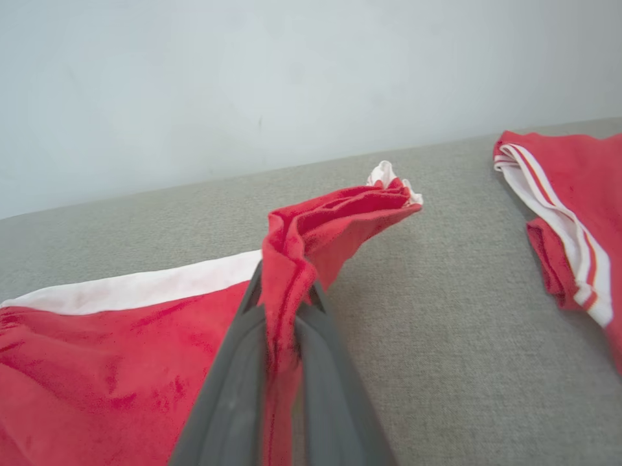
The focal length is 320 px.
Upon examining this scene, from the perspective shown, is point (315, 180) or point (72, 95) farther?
point (72, 95)

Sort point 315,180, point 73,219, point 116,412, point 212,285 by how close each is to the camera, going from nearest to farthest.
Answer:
point 116,412
point 212,285
point 315,180
point 73,219

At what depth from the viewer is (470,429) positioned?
0.148 metres

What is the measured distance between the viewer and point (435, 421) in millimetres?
154

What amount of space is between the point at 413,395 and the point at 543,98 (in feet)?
1.492

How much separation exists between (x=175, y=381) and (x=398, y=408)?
0.131 m

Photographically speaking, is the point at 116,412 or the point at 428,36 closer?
the point at 116,412

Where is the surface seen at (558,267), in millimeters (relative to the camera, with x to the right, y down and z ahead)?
(142, 20, 184)

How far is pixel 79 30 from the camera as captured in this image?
16.96 inches

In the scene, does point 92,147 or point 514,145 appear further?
point 92,147

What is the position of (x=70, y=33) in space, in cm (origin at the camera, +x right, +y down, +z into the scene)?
(-33.5, -28.0, 43.4)

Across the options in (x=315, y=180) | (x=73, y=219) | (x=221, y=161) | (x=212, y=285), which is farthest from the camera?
(x=221, y=161)

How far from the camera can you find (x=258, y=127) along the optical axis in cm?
49.9

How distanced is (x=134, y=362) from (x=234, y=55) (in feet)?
1.327

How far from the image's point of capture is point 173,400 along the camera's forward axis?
17.4 cm

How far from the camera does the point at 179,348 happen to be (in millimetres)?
201

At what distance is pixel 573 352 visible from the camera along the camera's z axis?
0.162m

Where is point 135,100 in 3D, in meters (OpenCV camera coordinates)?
(-0.270, -0.204, 0.488)

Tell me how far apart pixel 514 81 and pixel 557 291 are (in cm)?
35.7

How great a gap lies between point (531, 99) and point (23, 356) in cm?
60.8

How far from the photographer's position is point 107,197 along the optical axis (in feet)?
2.003

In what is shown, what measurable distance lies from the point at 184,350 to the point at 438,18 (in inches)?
17.70

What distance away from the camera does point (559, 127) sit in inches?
13.89
